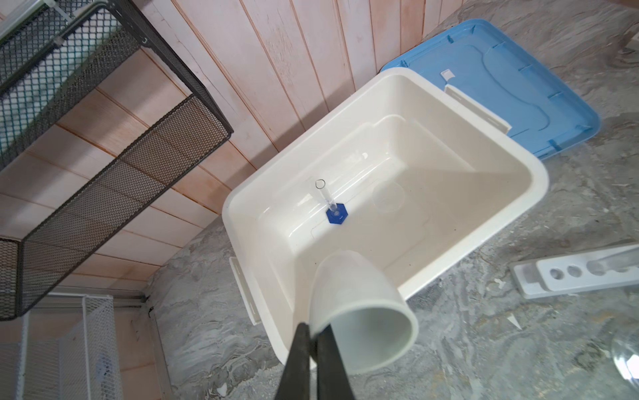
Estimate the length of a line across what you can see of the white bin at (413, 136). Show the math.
Real span ≈ 35.0 cm
Opposite edges: (250, 293), (491, 113)
Span in the image = √((491 - 250)² + (293 - 113)²) = 301 px
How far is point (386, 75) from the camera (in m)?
0.314
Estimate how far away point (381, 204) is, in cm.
42.6
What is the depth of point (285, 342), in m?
0.240
